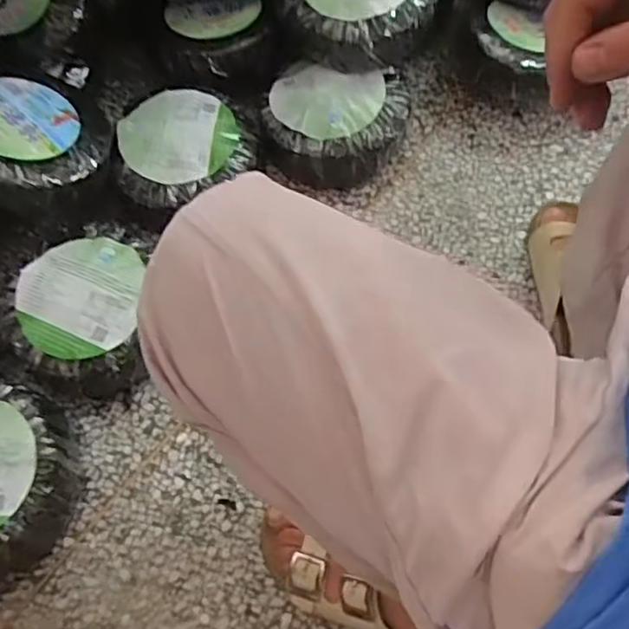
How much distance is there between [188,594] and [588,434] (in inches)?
20.40

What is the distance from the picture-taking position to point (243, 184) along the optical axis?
0.39 metres

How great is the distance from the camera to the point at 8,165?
2.488ft

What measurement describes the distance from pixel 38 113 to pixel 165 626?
0.60 metres

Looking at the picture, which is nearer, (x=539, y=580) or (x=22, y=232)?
(x=539, y=580)

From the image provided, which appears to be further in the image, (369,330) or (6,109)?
(6,109)

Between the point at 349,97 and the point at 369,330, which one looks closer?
the point at 369,330

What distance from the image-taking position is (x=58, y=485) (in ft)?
2.25

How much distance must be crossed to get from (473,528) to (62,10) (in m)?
0.83

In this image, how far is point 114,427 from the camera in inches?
30.66

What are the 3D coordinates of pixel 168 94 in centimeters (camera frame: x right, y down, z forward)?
(-18.9, -28.5, 86.8)

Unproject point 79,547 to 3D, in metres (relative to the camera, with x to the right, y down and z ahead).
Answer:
(-0.253, 0.252, 0.723)

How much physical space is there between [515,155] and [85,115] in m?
0.56

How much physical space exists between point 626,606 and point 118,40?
37.66 inches

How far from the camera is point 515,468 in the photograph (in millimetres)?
308

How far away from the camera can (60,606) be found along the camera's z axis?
69.9cm

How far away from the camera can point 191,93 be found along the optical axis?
2.868ft

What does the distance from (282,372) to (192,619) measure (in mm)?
463

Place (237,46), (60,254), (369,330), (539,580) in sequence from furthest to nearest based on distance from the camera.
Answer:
(237,46), (60,254), (369,330), (539,580)

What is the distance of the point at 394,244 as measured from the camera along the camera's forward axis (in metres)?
0.38

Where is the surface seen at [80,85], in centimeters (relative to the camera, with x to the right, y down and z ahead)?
(-32.4, -31.7, 92.8)

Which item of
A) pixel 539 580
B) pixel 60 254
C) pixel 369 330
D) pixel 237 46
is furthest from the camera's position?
pixel 237 46

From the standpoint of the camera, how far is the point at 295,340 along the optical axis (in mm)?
334
